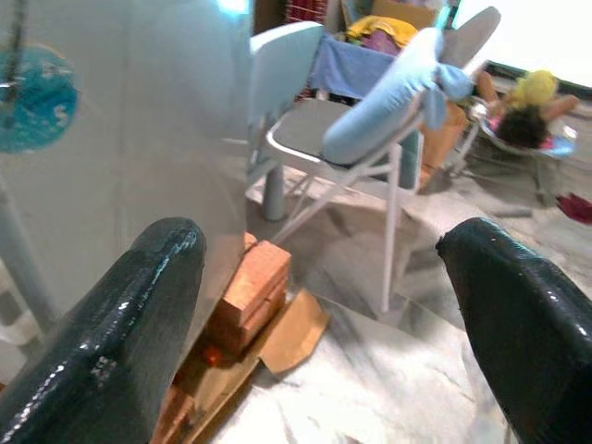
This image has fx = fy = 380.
Roughly how far is the point at (x=83, y=143) from the chair at (x=370, y=139) in the actual scene? about 56.7 centimetres
is the chair at (x=370, y=139) further away than 30 centimetres from cam
Answer yes or no. yes
how far away is the point at (x=168, y=22) from the camera in this shot about 36.8 centimetres
Distance of the point at (x=255, y=58) from camera < 200 centimetres? Answer yes or no. yes
